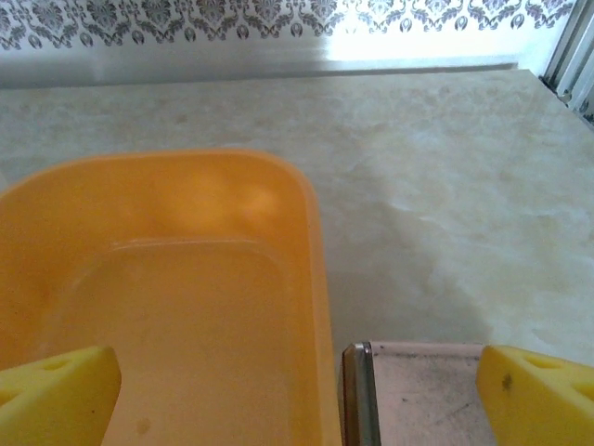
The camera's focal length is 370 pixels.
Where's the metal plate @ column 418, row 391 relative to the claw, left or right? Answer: right
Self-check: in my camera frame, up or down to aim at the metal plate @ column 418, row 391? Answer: down
